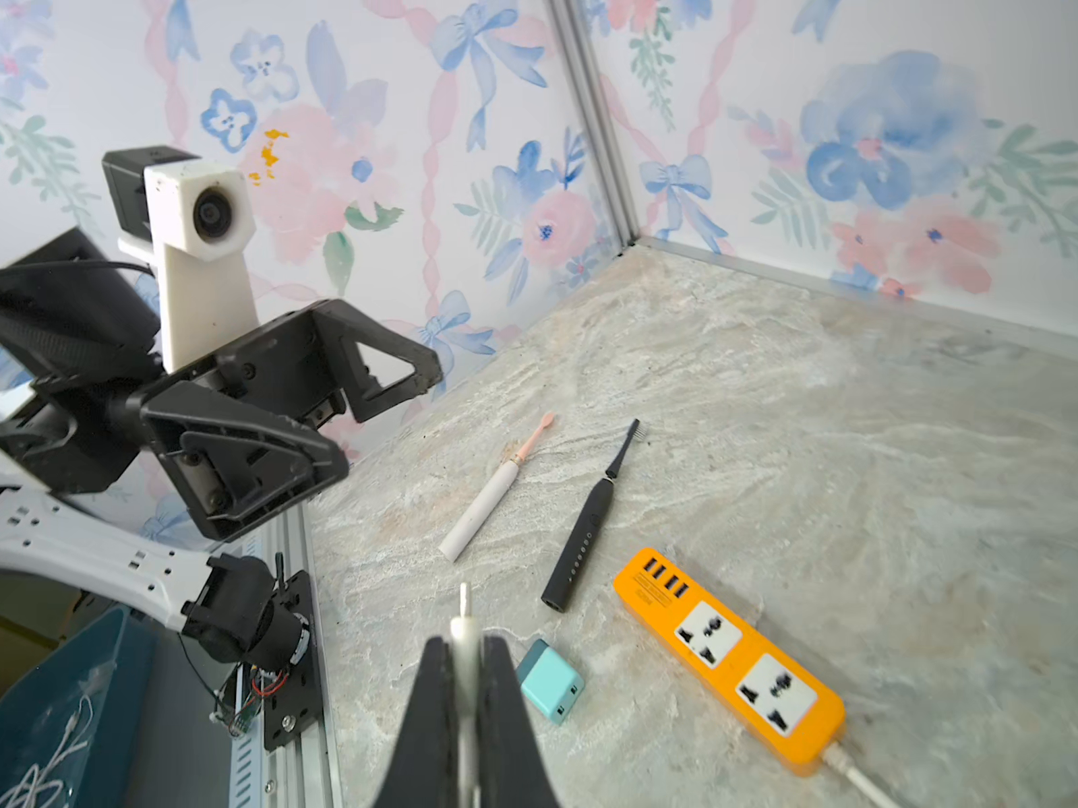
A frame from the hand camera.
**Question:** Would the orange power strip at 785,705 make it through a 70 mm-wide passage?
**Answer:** Yes.

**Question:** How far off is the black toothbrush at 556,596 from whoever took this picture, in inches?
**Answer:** That's 16.6 in.

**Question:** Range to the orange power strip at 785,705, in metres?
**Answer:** It's 0.289 m away.

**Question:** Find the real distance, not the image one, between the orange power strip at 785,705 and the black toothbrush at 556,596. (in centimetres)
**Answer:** They're about 18.1 cm apart.

